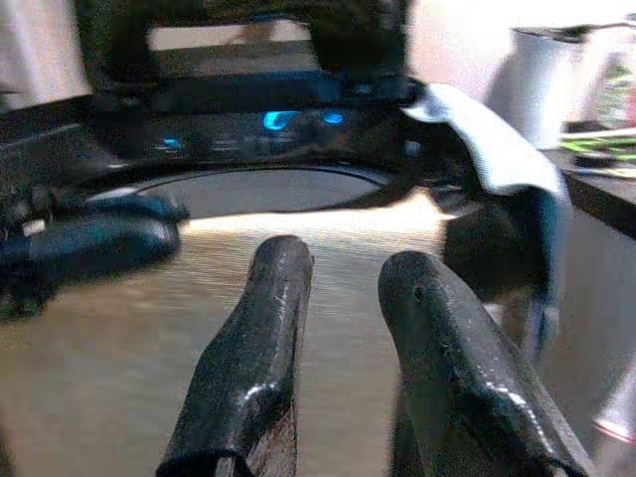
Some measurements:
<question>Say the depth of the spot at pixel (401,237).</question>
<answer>10.4 inches</answer>
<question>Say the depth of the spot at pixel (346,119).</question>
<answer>24.9 inches</answer>
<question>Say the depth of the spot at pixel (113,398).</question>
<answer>12.0 inches</answer>
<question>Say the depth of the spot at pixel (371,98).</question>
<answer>24.1 inches</answer>
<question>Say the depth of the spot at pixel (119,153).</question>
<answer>26.5 inches</answer>
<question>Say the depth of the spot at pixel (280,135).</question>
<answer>26.2 inches</answer>
